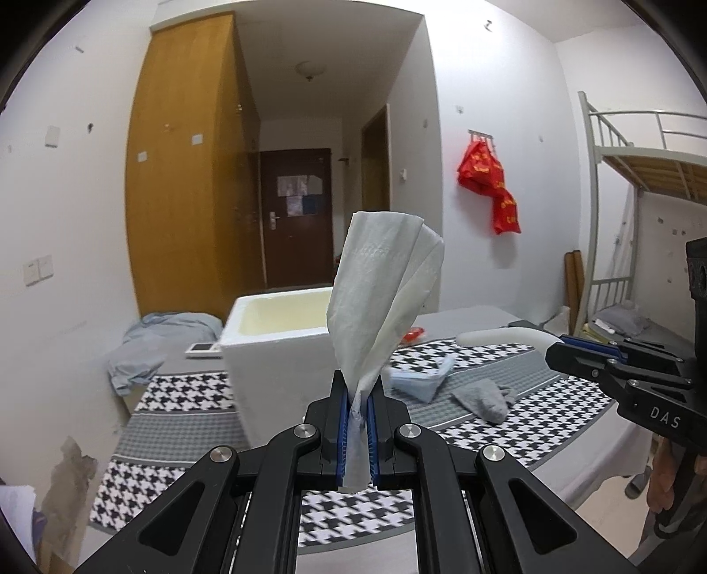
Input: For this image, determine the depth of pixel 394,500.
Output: Estimated at 0.232 meters.
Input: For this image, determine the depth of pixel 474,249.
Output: Estimated at 1.557 meters.
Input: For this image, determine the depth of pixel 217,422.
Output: Estimated at 0.343 meters.
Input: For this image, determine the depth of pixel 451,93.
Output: Estimated at 1.201 meters.
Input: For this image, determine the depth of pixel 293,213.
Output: Estimated at 3.687 meters.
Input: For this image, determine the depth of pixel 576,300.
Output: Estimated at 1.841 meters.
